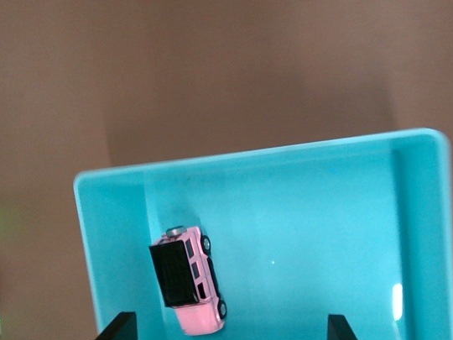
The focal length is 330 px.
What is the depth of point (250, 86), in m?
0.354
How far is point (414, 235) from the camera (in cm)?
31.7
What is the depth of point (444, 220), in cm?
24.0
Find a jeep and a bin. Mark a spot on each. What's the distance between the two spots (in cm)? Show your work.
Jeep: at (190, 281), depth ≈ 34.6 cm
Bin: at (426, 252), depth ≈ 29.0 cm
Gap across the image ≈ 22.7 cm
Depth gap = 34.6 - 29.0 = 5.6 cm
Straight-line distance = sqrt(gap across the image^2 + depth gap^2) = sqrt(22.7^2 + 5.6^2) = 23.4 cm
